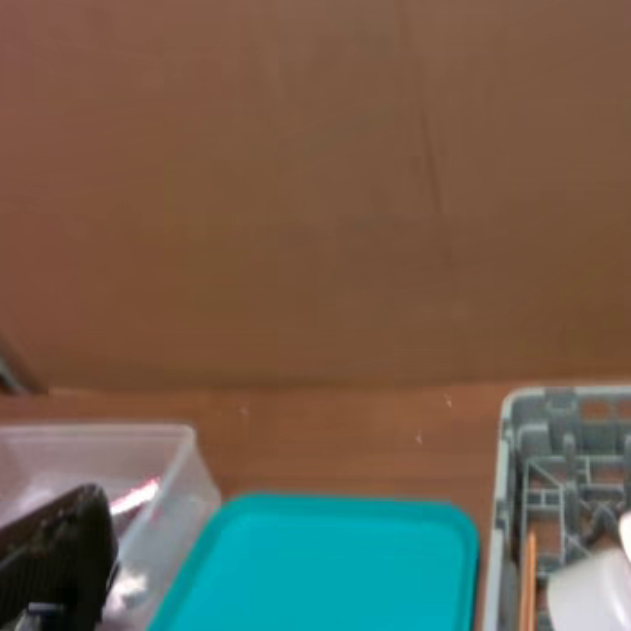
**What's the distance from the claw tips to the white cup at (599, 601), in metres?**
About 0.342m straight-line.

